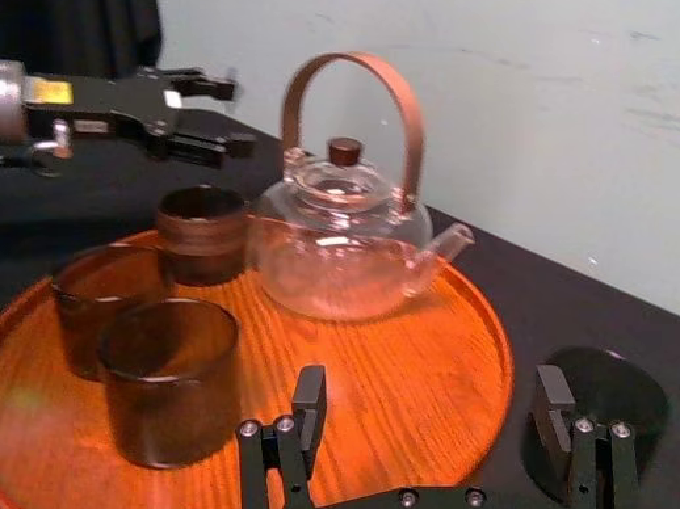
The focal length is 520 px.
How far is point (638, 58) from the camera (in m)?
0.438
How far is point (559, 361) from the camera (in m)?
0.297
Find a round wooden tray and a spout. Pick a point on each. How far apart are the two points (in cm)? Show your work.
Round wooden tray: pixel (419, 377), depth ≈ 34.5 cm
Spout: pixel (457, 238), depth ≈ 36.2 cm
Difference across the image ≈ 9.6 cm
Depth difference = 36.2 - 34.5 = 1.7 cm
Distance = √(difference across the image² + depth difference²) = √(9.6² + 1.7²) = 9.7 cm
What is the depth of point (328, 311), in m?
0.377
